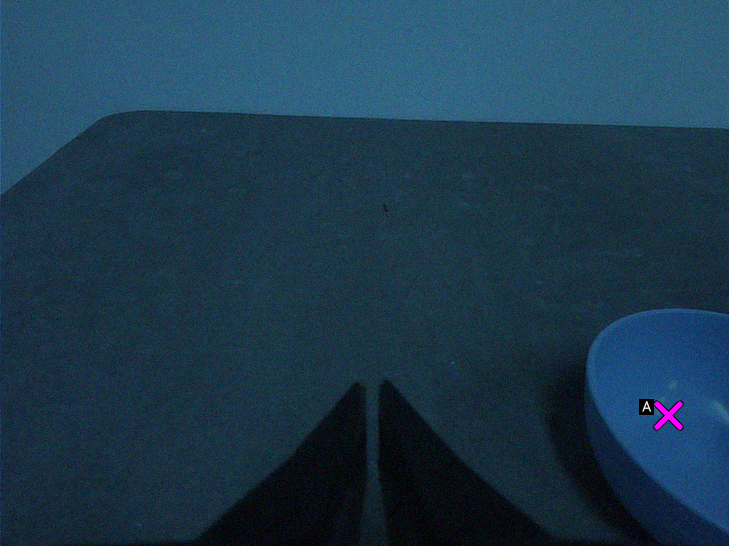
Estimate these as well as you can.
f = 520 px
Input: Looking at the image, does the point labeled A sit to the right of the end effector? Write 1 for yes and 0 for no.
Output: 1
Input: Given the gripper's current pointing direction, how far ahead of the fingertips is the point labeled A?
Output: 11.8 centimeters
